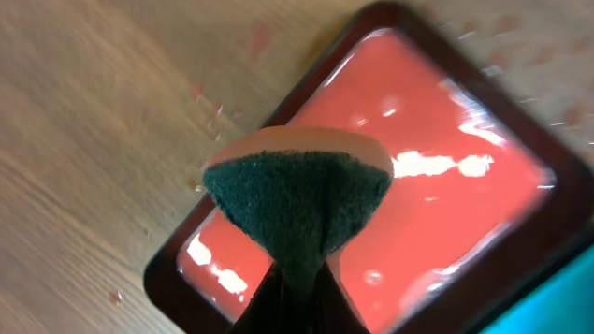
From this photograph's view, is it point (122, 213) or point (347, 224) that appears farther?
point (122, 213)

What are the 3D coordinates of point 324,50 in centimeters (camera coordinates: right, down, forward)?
(2.0, -8.6, 22.5)

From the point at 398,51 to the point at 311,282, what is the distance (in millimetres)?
189

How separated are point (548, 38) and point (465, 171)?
0.345 feet

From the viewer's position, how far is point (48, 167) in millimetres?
269

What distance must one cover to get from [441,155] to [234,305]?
8.12 inches

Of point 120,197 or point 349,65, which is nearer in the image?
point 349,65

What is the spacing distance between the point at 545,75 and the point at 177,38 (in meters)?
0.272

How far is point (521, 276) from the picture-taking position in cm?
19.0

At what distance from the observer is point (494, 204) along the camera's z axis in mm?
219

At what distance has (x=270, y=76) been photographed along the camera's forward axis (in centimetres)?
23.3

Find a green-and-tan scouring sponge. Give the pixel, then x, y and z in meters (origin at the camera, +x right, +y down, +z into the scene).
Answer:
(297, 199), at (0.000, 0.008, 0.071)

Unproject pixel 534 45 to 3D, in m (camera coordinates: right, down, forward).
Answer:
(0.164, -0.084, 0.207)

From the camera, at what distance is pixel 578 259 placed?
0.684ft

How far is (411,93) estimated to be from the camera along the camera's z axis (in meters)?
0.216

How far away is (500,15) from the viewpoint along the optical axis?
0.680 feet

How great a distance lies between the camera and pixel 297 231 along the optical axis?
71 mm

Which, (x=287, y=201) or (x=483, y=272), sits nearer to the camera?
(x=287, y=201)
